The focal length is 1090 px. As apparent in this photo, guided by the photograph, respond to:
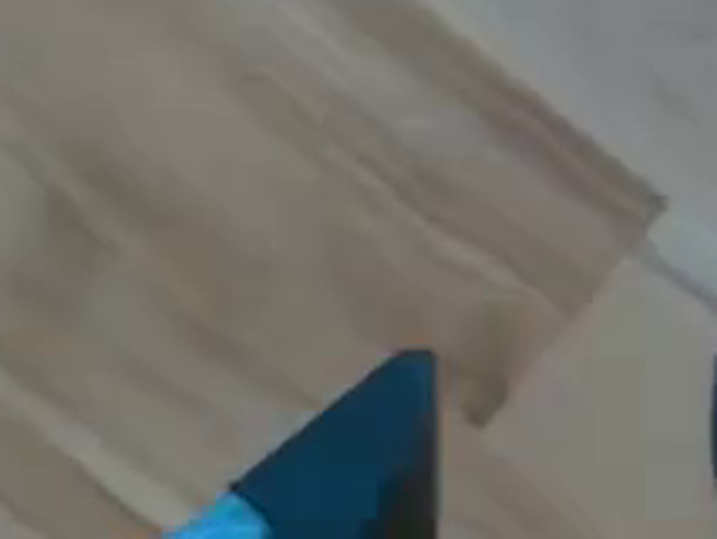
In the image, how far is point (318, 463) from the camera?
79 mm

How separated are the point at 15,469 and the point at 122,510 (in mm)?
19

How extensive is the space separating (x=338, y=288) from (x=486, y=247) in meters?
0.023

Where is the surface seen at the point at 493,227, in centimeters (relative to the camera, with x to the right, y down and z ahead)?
(1.9, -0.6, 15.4)

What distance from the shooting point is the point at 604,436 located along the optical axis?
15.7cm

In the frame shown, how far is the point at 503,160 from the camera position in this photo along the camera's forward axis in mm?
151

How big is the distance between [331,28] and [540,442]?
67mm

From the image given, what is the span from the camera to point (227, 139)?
0.160 meters

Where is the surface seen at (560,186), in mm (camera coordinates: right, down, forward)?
(28, -12, 150)

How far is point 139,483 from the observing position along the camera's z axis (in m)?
0.178

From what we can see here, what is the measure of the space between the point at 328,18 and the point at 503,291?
0.150 ft

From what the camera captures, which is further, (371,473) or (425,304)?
(425,304)

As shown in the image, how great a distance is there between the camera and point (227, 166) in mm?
161

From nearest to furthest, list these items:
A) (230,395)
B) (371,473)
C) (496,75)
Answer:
(371,473) < (496,75) < (230,395)

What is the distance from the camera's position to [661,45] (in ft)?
0.466

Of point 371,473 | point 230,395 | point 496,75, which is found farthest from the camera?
point 230,395

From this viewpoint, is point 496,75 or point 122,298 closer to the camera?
point 496,75

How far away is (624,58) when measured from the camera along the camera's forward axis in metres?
0.144

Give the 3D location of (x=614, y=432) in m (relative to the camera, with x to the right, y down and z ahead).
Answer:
(0.038, 0.024, 0.157)

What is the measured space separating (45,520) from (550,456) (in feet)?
0.270

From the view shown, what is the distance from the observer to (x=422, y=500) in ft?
0.300

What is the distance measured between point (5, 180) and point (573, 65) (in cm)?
8.7
